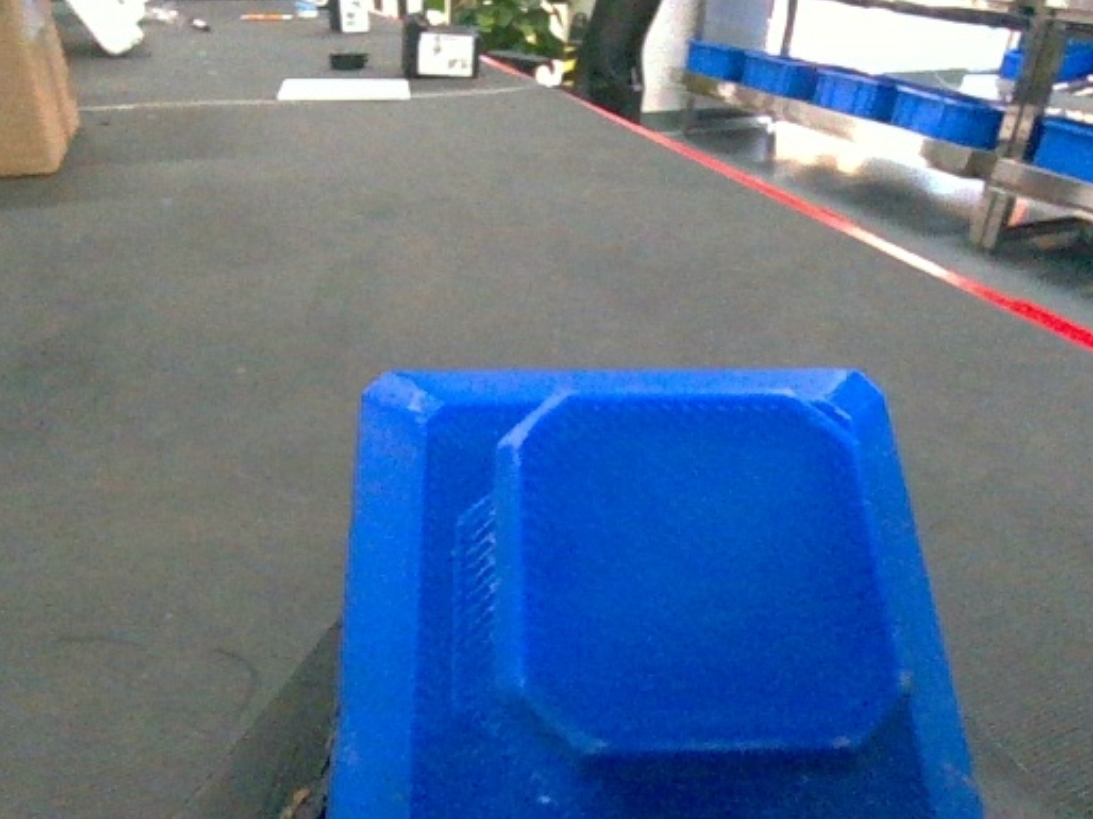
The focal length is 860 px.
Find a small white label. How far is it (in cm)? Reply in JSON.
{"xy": [443, 52], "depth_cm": 153.3}
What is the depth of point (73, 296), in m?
0.693
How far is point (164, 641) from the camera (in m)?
0.375
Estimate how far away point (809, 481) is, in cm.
6.6
